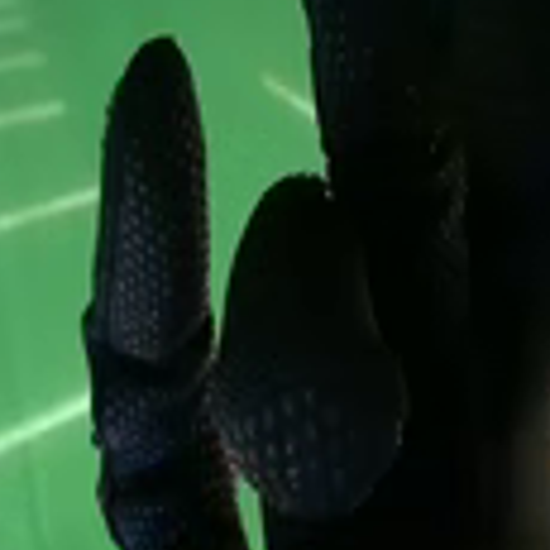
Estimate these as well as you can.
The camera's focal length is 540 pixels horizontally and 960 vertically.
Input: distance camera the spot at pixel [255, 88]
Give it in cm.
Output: 82.4 cm
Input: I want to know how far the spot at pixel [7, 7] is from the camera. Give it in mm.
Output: 684 mm
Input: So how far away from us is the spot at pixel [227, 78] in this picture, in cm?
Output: 80.2 cm
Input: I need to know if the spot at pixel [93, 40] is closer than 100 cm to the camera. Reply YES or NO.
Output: YES
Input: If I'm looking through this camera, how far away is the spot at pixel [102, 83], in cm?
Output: 73.4 cm
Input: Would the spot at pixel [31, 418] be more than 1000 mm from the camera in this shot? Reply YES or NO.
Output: NO
